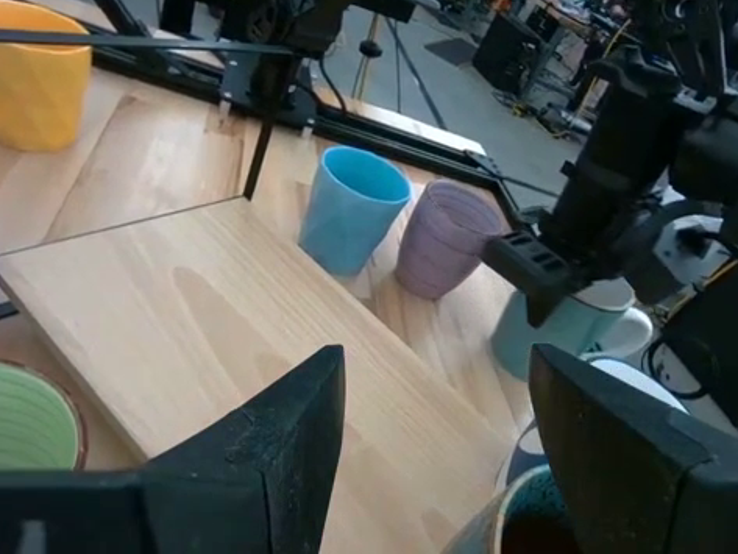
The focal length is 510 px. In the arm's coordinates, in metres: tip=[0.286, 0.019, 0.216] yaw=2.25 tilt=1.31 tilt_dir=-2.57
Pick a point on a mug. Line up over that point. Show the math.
Mug: pixel (573, 330)
Going straight down, the gripper lands: below the image
Gap right in the image: about 0.222 m
Gap up in the image: about 0.257 m
Image right, in the arm's axes = (cos(yaw), sin(yaw)) = (cos(2.25), sin(2.25)) = (-0.628, 0.778)
Image up, in the arm's axes = (-sin(yaw), cos(yaw)) = (-0.778, -0.628)
Move = gap right * image right + gap up * image up = 0.222 * (-0.628, 0.778) + 0.257 * (-0.778, -0.628) = (-0.339, 0.011) m
New position = tip + move = (0.286, 0.019) + (-0.339, 0.011) = (-0.053, 0.030) m
Distance to move = sqrt((-0.339)^2 + 0.011^2) = 0.339 m
Lined up before the move (within 0.02 m)? 0.339 >= 0.02, so no
